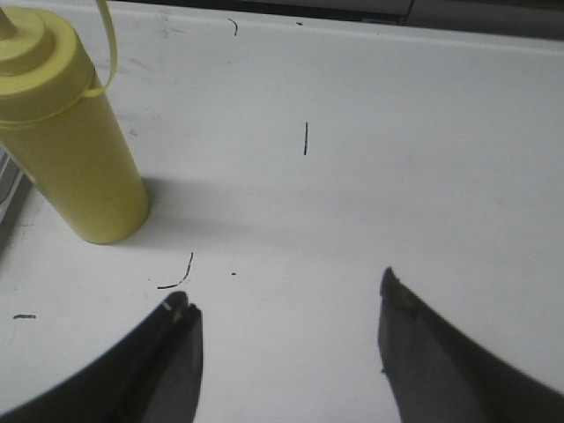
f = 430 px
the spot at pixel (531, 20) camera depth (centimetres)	47
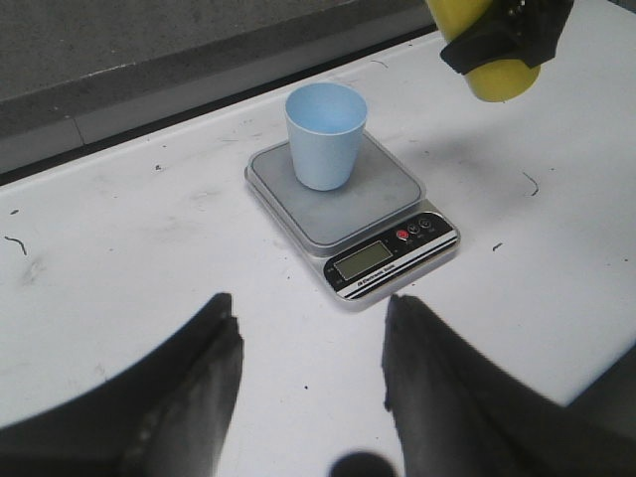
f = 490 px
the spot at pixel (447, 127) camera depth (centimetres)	61
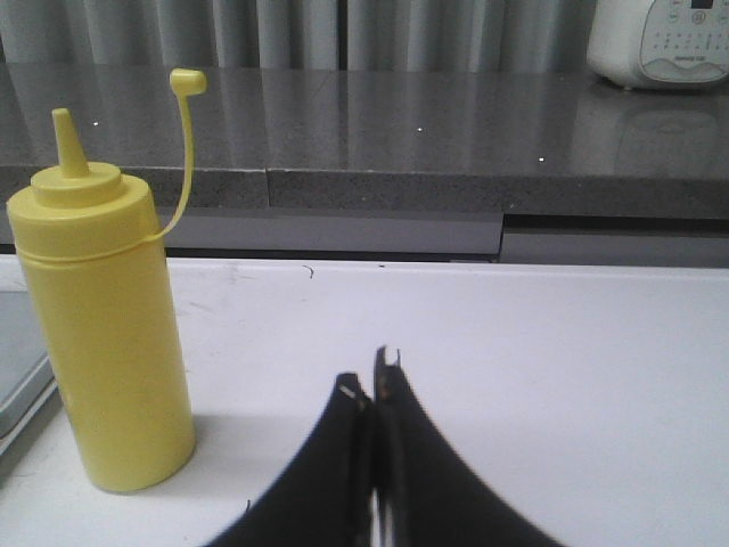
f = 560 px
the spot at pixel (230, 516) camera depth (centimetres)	30
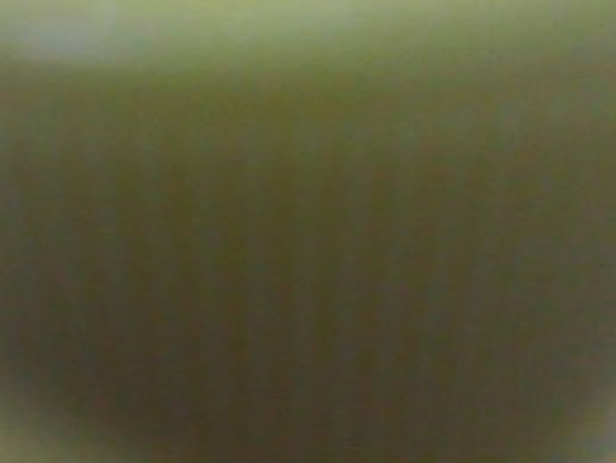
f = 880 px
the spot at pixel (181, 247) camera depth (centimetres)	13
